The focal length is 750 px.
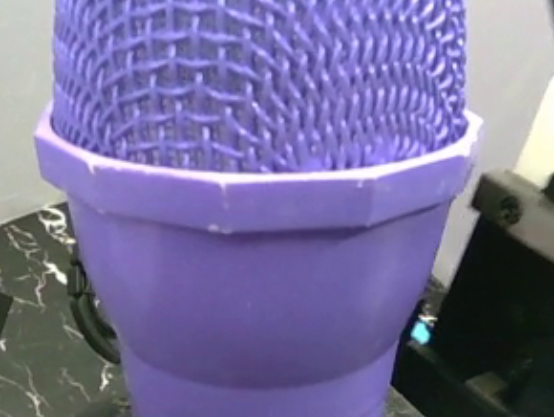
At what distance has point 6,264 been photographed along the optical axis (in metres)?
0.754

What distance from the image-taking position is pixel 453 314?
181 millimetres

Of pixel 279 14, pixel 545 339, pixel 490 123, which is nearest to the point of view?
pixel 279 14

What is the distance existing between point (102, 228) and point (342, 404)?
0.114 ft

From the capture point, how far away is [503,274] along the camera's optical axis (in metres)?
0.171

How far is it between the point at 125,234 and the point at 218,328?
0.013 m

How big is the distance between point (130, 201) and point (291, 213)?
0.050 ft

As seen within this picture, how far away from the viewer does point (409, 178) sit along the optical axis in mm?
73

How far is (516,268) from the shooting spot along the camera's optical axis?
16.9cm

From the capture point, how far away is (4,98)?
2.270 feet

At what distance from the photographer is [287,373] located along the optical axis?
0.262 feet

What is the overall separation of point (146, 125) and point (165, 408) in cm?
3.6

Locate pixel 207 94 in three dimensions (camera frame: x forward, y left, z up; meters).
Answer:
(0.068, 0.006, 0.010)

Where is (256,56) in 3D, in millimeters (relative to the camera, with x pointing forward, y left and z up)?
(68, 2, 13)

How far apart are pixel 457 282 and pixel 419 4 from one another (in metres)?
0.117

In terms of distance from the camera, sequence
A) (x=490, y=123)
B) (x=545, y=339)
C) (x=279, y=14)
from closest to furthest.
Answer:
(x=279, y=14), (x=545, y=339), (x=490, y=123)

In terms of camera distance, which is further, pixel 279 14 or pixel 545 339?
pixel 545 339

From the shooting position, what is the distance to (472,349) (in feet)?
0.579

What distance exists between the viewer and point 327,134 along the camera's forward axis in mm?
70

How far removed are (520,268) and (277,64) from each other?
0.383ft

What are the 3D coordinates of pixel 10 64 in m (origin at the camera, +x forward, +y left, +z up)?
(0.671, 0.235, 0.126)

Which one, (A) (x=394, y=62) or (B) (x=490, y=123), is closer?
(A) (x=394, y=62)

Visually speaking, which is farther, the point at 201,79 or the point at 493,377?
the point at 493,377
